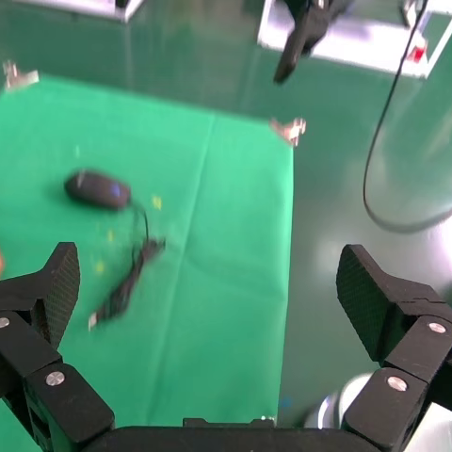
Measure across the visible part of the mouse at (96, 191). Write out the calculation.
Actual span ≈ 5.4 cm
Edge pixels: (93, 205), (101, 173)
Apparent span = sqrt((101 - 93)^2 + (205 - 173)^2) = 33 px
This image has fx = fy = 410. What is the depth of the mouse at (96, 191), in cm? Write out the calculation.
Distance = focal length * actual span / apparent span = 410 * 5.4 / 33 = 67.1 cm
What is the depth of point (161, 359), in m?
0.52
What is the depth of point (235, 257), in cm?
62.3
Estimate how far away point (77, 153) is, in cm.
74.6
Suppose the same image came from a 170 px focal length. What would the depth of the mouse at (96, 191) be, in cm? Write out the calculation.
Distance = focal length * actual span / apparent span = 170 * 5.4 / 33 = 27.8 cm
